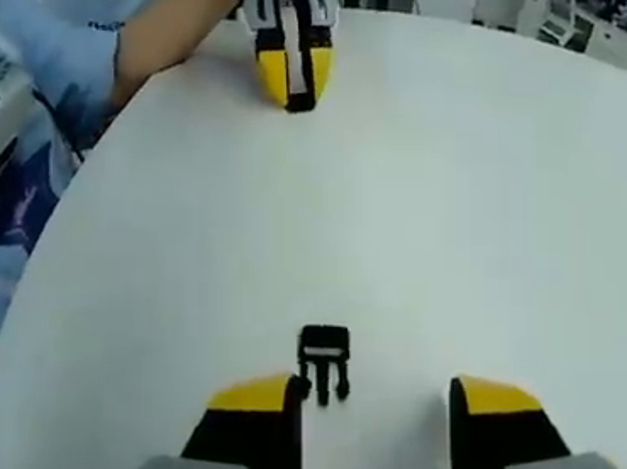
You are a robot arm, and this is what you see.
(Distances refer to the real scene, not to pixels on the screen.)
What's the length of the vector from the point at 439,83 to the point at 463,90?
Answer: 2.6 cm
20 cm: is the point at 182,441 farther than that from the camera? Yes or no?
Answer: no
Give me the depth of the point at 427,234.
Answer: 18.2 cm
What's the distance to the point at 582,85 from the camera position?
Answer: 40.9 cm
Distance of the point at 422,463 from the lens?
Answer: 10.5 cm
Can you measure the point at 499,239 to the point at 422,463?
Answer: 12.8 cm
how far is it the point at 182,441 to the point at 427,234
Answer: 15.3 cm
